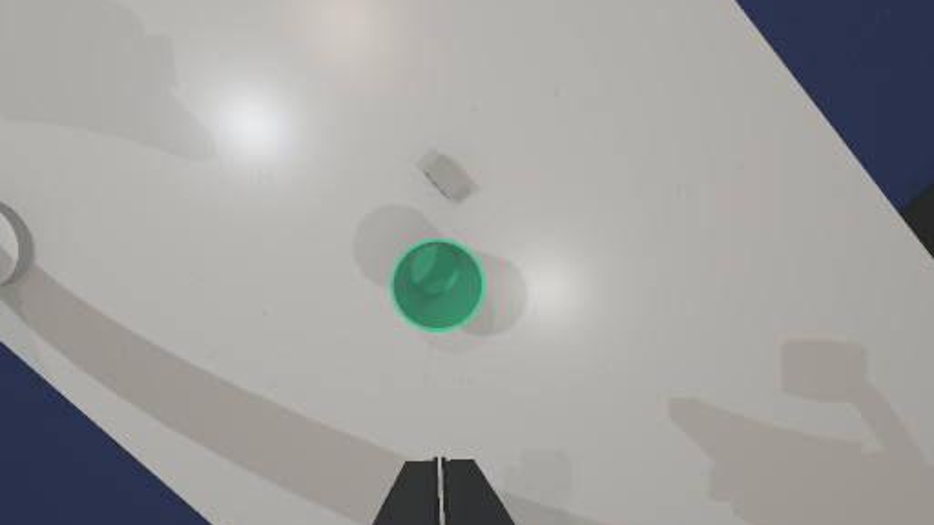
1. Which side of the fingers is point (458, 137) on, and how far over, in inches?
right by 1.0
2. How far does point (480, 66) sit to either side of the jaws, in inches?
right by 1.8
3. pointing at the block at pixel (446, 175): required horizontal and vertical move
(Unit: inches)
right by 0.5, then up by 3.6
